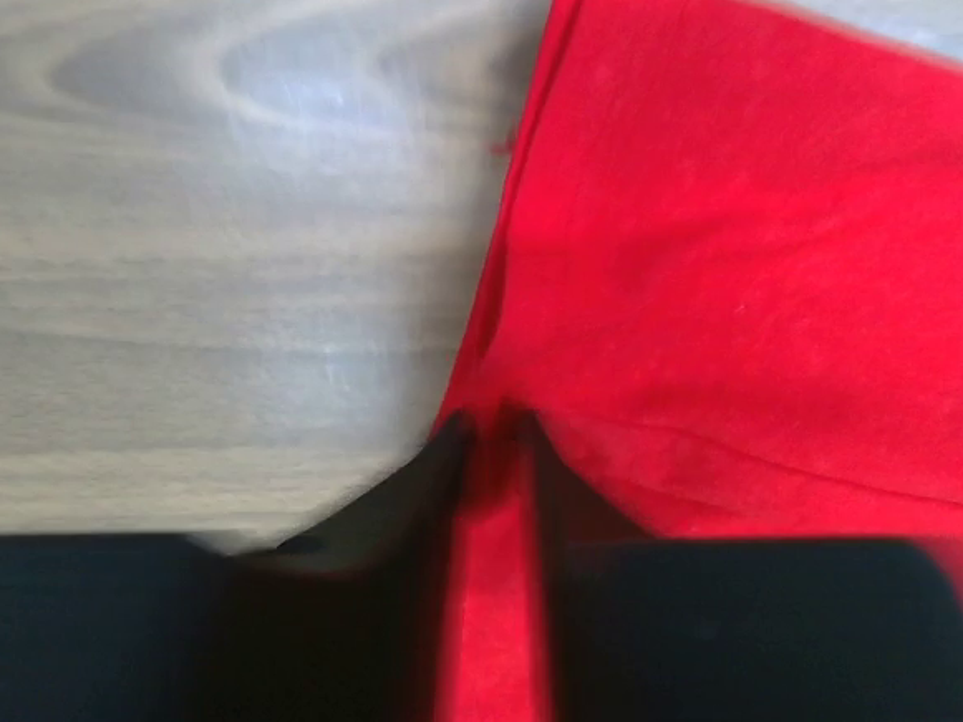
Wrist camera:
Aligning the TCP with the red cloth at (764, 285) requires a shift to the right.
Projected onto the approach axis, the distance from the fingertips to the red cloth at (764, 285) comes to 1 in.
